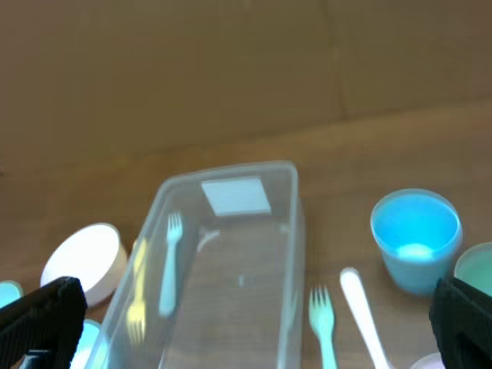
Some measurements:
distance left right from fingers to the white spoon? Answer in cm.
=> To line the gripper up with the white spoon, it needs to move 10.7cm to the right.
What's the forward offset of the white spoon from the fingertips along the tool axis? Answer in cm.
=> The axial distance from the jaws to the white spoon is 23.8cm.
